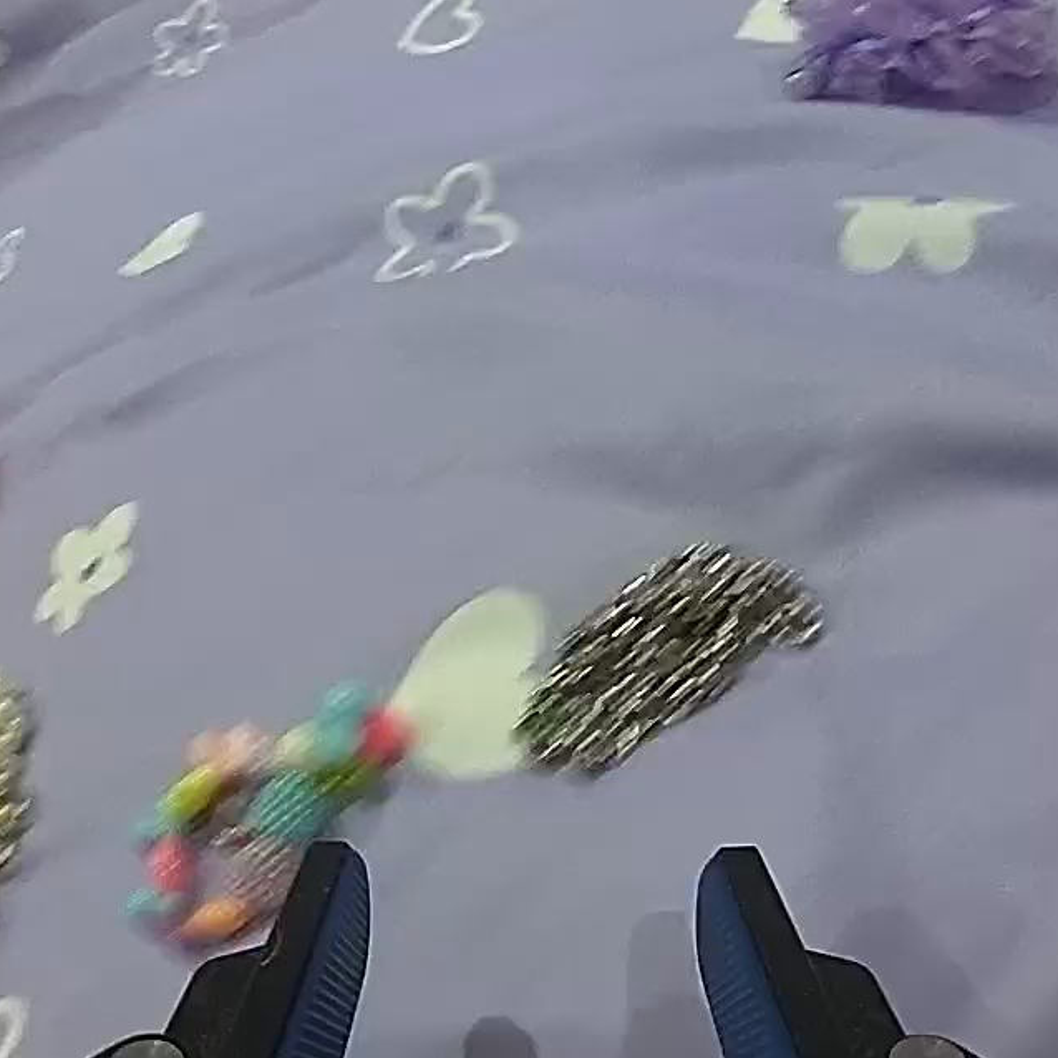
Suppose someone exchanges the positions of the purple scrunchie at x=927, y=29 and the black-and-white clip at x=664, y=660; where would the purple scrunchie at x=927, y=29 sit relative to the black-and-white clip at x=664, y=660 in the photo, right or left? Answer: Left
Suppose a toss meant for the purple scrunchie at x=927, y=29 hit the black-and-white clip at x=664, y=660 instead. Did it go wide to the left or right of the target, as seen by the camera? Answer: Left
